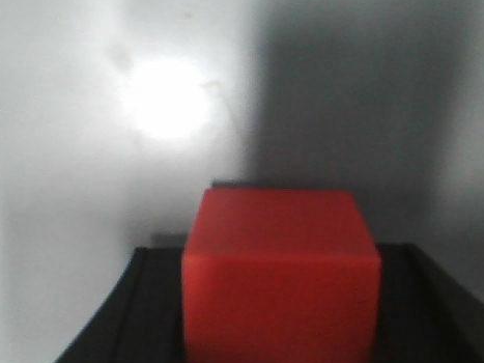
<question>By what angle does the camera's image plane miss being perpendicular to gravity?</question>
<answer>Roughly 21°</answer>
